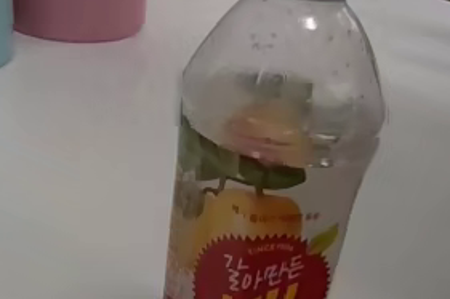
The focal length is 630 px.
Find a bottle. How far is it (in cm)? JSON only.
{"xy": [279, 123], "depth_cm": 17.9}
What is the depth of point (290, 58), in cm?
17.7
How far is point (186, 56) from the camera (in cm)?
62.8
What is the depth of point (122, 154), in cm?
44.8
